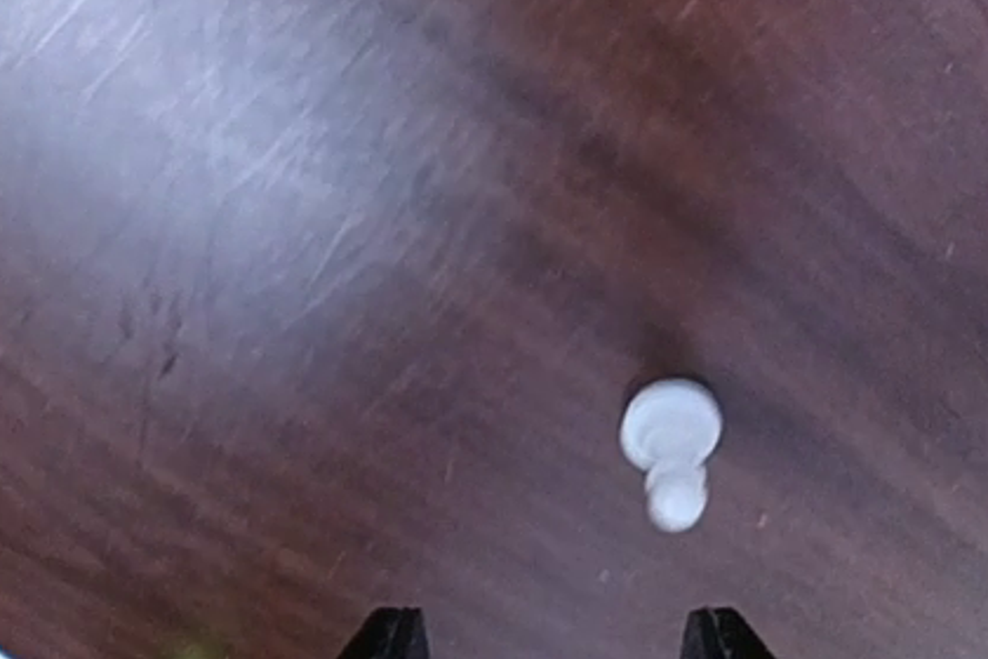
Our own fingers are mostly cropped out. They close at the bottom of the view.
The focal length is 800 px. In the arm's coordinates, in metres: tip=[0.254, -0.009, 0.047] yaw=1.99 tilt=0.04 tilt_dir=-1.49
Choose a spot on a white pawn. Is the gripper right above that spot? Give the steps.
White pawn: at (673, 420)
Where the gripper would land: (561, 445)
Error right in the picture ≈ 0.018 m
Error up in the picture ≈ 0.008 m
Picture right, in the arm's axes = (cos(yaw), sin(yaw)) = (cos(1.99), sin(1.99)) = (-0.407, 0.913)
Picture up, in the arm's axes = (-sin(yaw), cos(yaw)) = (-0.913, -0.407)
Move = error right × picture right + error up × picture up = 0.018 × (-0.407, 0.913) + 0.008 × (-0.913, -0.407) = (-0.015, 0.013) m
New position = tip + move = (0.254, -0.009) + (-0.015, 0.013) = (0.239, 0.004) m
Distance to move = √((-0.015)² + 0.013²) = 0.01985 m
Lined up (within 0.02 m)? 0.01985 < 0.02, so yes
